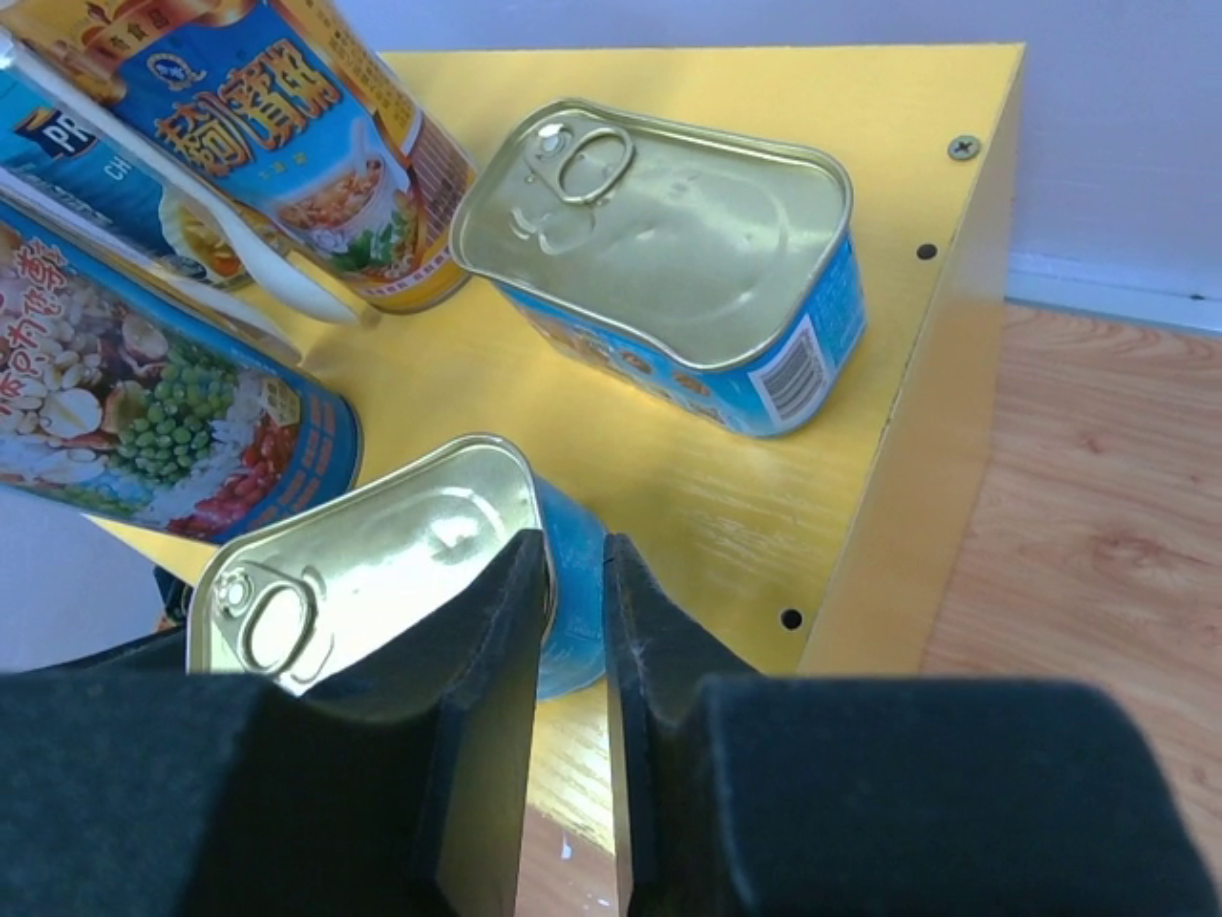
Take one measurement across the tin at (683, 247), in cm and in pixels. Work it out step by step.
Actual size ≈ 10.6 cm
Edge pixels: (494, 160), (861, 330)
Size in the image = sqrt((861 - 494)^2 + (330 - 160)^2) = 404 px
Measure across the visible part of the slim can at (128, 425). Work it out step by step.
Actual size ≈ 5.9 cm
Edge pixels: (82, 508), (192, 313)
Size in the image = sqrt((192 - 82)^2 + (508 - 313)^2) = 224 px
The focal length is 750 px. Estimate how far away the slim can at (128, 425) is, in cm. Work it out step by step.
Depth = focal length * actual size / size in the image = 750 * 5.9 / 224 = 19.8 cm
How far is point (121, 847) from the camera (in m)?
0.029
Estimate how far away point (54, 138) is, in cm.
23.9
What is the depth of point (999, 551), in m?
0.475
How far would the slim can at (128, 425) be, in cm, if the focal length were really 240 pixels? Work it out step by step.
Depth = focal length * actual size / size in the image = 240 * 5.9 / 224 = 6.3 cm
